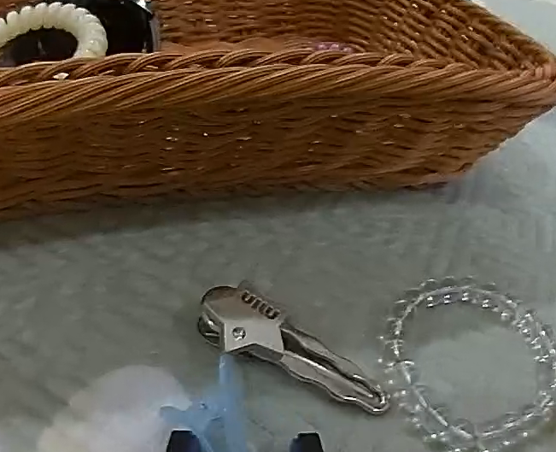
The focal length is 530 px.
depth at the spot at column 181, row 383:
13 centimetres
distance camera to the spot at column 513, row 423:
13 centimetres
deeper of the spot at column 92, row 430 and the spot at column 314, row 360:
the spot at column 314, row 360
the spot at column 247, row 366 z distance from camera:
13 centimetres
the spot at column 314, row 360 to the spot at column 92, row 430 straight line:
6 centimetres
the spot at column 247, row 366 distance from the spot at column 517, row 435:
8 centimetres
camera-to-spot at column 517, row 435 distance:
13 centimetres
measured depth of the spot at column 250, row 349:
13 centimetres
